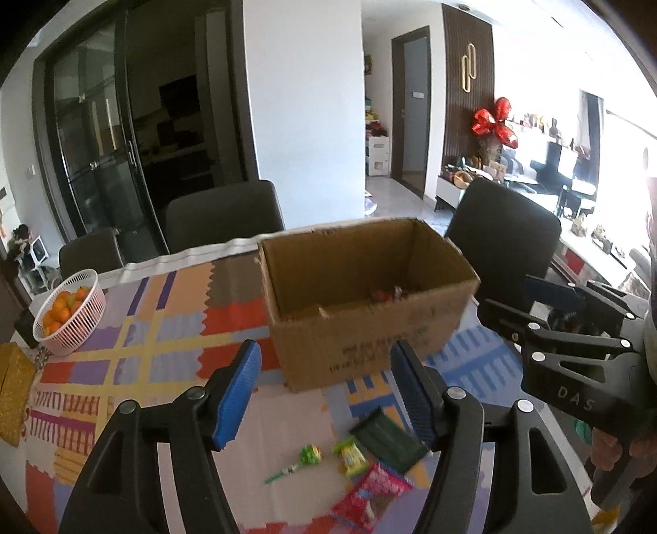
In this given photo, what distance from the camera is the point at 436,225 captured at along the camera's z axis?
7.324 ft

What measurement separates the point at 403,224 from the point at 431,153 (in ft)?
8.239

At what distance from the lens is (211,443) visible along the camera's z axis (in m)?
0.062

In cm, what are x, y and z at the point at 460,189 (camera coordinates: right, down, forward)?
(122.4, -81.5, 194.2)

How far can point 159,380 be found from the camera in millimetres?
315

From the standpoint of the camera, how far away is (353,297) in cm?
42.1

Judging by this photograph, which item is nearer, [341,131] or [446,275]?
[446,275]

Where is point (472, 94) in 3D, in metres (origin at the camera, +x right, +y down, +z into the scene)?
(1.441, -1.820, 1.662)

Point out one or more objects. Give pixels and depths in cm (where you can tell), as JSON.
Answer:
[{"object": "patterned tablecloth", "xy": [144, 337], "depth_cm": 38.4}, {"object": "dark green packet", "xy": [388, 442], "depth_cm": 24.2}, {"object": "green lollipop", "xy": [306, 458], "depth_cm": 22.4}, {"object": "red-pink bag", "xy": [372, 495]}, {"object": "open cardboard box", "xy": [370, 312], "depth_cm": 22.7}, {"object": "yellow-green candy", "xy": [351, 456], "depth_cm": 22.9}]

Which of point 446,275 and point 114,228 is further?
point 114,228

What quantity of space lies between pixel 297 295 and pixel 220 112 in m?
1.339

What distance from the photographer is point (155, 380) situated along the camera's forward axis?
1.031 feet

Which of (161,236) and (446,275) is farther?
(161,236)

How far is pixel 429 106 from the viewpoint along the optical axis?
2.019 meters

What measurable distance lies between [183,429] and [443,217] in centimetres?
272.6

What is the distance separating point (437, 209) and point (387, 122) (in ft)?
5.178

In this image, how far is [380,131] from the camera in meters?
3.106

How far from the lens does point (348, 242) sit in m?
0.348
